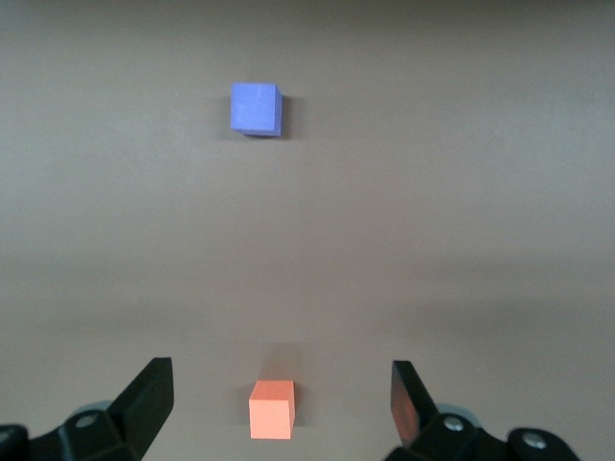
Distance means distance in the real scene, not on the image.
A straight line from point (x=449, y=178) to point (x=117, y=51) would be 21 inches long.
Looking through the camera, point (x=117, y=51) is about 22 inches away.
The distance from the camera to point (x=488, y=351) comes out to 23 inches.
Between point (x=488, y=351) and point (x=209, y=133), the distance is 21 inches.
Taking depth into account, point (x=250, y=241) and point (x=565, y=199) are 19 inches apart.
